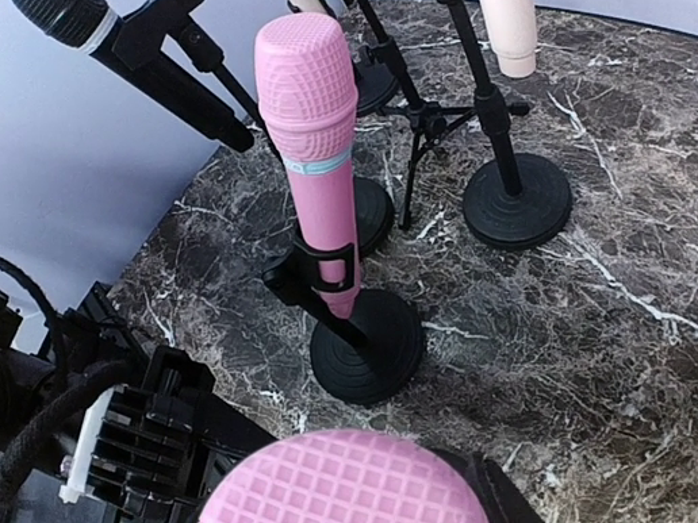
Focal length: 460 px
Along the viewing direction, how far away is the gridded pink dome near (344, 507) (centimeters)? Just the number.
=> 6.9
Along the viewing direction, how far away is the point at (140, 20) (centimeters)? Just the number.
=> 26.4
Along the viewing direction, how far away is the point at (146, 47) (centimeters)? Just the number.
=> 27.5
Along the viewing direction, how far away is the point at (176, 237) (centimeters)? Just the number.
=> 65.8
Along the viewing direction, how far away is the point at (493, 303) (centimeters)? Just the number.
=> 39.9
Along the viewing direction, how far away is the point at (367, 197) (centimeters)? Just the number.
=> 50.4
